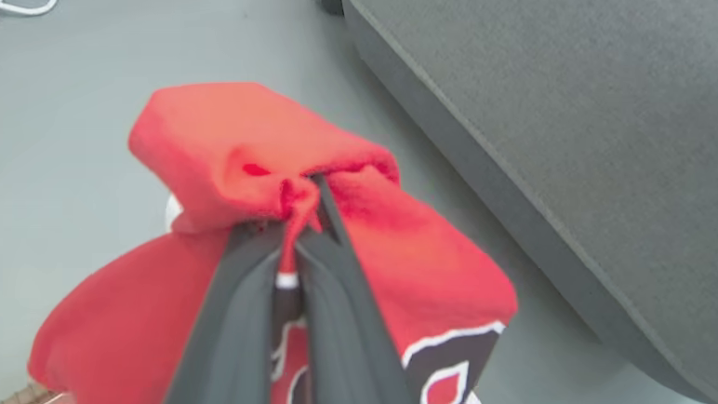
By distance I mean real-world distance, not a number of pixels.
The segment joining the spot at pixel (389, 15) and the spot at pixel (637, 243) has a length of 29.0 cm.
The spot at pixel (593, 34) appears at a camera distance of 32.4 cm.
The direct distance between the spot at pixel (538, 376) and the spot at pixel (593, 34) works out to 32.6 cm.
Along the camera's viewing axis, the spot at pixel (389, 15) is 44.9 cm out.
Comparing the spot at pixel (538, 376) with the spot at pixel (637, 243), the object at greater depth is the spot at pixel (538, 376).
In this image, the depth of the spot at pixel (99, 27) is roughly 49.3 cm.
